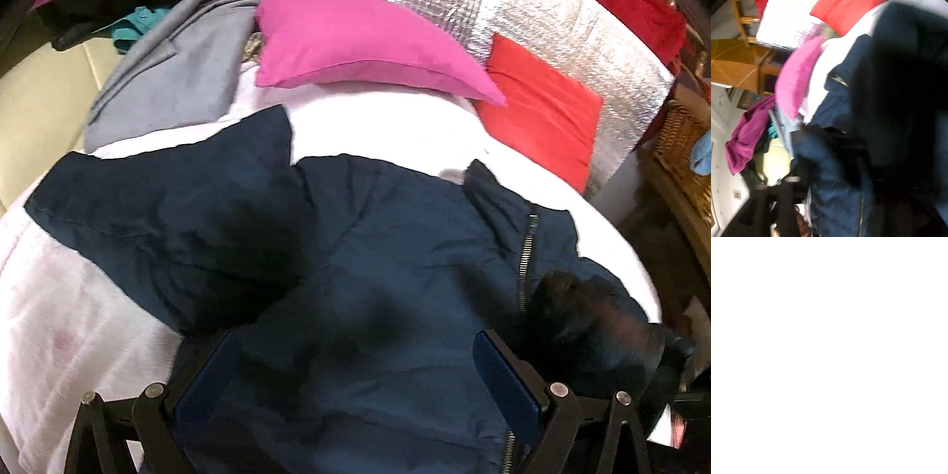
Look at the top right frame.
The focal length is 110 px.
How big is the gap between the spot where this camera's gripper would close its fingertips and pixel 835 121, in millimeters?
143

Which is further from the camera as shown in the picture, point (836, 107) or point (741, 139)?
point (741, 139)

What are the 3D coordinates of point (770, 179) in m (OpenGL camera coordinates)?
(-0.425, -0.414, -0.620)

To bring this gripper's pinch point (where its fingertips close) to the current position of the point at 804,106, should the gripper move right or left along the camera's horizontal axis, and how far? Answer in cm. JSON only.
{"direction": "left", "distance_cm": 14.3}

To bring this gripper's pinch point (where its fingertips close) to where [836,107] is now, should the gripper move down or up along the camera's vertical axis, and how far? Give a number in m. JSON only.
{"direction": "up", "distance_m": 0.073}

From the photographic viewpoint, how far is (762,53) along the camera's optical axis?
0.728 m

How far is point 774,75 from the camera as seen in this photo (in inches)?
30.94

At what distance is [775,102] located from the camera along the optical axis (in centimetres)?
82.2

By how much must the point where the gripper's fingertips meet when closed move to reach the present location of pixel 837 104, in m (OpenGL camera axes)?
(0.011, 0.082, -0.141)

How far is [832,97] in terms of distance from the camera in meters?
0.291

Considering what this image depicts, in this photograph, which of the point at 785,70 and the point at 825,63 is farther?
the point at 785,70

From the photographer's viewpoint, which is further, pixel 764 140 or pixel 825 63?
pixel 764 140

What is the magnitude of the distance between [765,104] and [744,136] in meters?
0.322

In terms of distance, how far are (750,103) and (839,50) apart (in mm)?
4019

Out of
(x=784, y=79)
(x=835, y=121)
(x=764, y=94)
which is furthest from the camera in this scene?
(x=764, y=94)

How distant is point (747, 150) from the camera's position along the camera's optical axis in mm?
607

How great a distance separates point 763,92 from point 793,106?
0.704 meters

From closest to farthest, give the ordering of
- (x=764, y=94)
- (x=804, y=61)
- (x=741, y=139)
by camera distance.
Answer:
(x=804, y=61) < (x=741, y=139) < (x=764, y=94)

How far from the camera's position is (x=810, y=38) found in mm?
682

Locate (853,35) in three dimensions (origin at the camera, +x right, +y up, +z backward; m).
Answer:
(0.086, 0.322, -0.337)

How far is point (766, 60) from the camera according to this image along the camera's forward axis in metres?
0.714

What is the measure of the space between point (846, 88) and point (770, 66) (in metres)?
0.787

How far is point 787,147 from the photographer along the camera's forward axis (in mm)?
694

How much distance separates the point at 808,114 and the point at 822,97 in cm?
17.6

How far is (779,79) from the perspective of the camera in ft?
1.770

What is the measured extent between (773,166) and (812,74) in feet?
2.119

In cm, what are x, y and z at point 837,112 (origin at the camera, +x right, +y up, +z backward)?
(1.8, 1.5, -26.2)
